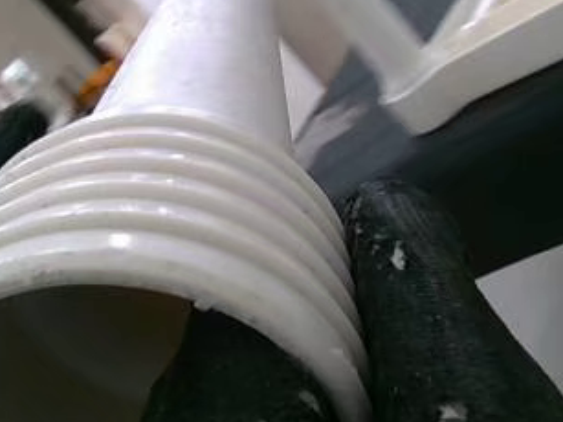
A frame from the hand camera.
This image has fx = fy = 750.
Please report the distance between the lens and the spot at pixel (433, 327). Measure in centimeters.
~6.5cm
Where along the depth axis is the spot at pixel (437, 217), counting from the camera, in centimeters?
~8.1cm
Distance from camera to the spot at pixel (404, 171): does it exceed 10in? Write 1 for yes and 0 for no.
1
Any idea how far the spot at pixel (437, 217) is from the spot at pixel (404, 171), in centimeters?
~44.2cm
